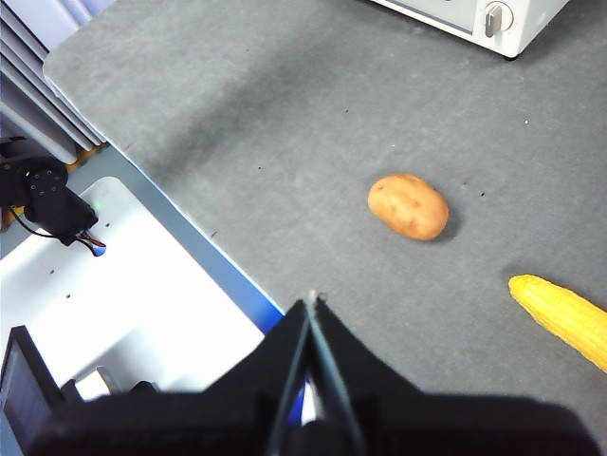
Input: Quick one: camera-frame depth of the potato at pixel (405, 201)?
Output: Its depth is about 45.1 cm.
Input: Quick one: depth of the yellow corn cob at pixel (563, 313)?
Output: Its depth is about 38.4 cm.
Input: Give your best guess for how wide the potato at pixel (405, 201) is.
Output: Roughly 6.1 cm.
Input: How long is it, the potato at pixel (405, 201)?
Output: About 8.6 cm.
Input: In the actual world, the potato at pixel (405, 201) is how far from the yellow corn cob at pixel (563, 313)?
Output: About 17.6 cm apart.
